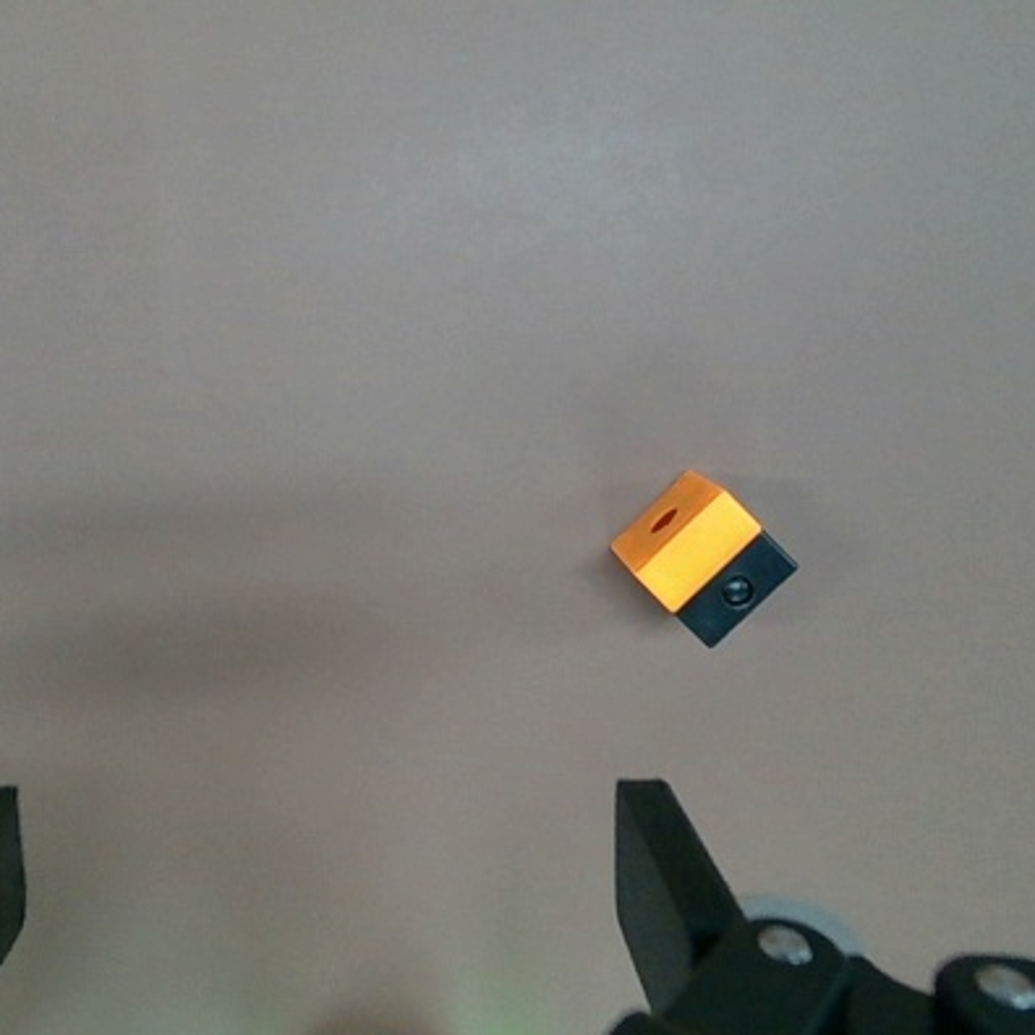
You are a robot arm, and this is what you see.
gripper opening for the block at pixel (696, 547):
0.09 meters
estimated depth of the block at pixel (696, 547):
0.58 meters
